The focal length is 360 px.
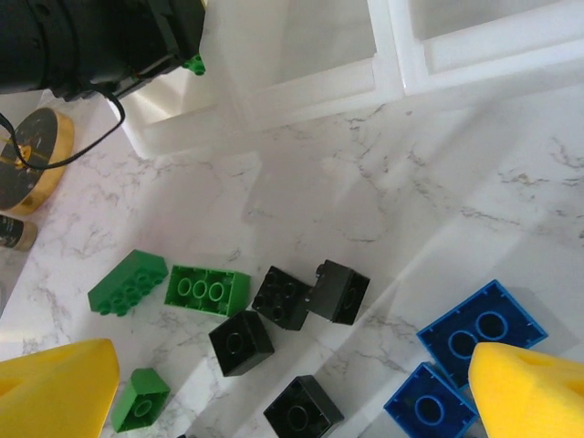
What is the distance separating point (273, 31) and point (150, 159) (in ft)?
0.59

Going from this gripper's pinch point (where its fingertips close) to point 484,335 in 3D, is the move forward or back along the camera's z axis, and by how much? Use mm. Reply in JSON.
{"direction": "forward", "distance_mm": 77}

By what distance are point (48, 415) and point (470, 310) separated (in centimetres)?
17.6

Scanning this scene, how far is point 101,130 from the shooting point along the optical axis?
443 mm

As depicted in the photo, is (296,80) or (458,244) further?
(296,80)

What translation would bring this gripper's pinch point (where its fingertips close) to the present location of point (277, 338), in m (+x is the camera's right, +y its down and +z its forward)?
(-0.010, 0.043, 0.152)

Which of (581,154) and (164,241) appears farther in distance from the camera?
(164,241)

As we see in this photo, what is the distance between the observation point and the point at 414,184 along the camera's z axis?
9.09 inches

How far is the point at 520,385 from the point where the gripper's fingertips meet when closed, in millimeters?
51

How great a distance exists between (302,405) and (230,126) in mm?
203

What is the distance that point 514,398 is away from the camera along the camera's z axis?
0.08 metres

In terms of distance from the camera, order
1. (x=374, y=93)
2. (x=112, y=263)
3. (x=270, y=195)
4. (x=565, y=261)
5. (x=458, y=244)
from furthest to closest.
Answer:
(x=112, y=263) → (x=270, y=195) → (x=374, y=93) → (x=458, y=244) → (x=565, y=261)

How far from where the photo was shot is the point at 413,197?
0.23 m

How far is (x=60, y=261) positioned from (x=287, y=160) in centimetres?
29.7

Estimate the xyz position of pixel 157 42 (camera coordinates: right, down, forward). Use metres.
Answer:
(-0.083, -0.111, 0.221)

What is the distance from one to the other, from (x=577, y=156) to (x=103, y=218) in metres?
0.41

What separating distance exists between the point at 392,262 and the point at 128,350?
239 mm

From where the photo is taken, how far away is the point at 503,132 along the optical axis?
0.697 ft

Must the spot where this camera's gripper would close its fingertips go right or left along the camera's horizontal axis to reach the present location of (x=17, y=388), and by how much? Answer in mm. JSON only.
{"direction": "left", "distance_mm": 51}

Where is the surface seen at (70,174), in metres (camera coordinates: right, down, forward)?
(-0.278, -0.060, 0.448)

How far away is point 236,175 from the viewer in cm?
31.0

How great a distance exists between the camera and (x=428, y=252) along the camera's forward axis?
215 millimetres

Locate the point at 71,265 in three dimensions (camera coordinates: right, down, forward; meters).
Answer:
(-0.240, 0.048, 0.388)

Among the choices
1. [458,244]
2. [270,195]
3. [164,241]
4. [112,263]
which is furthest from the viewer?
[112,263]

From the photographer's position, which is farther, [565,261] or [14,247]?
[14,247]

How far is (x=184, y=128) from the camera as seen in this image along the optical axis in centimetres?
30.1

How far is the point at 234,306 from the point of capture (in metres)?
0.25
